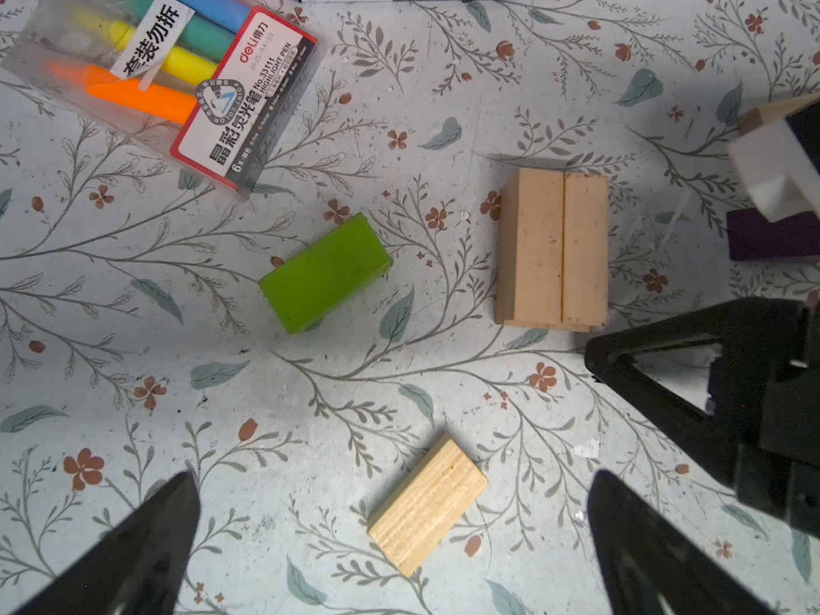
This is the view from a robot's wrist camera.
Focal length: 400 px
Operator: How far should the jaws open to grab the lime-green block at [343, 263]?
Robot: 0.030 metres
Operator: The lime-green block at [343, 263] length?
Robot: 0.061 metres
Operator: The lime-green block at [343, 263] and the highlighter packet at [144, 44]: distance?
Robot: 0.154 metres
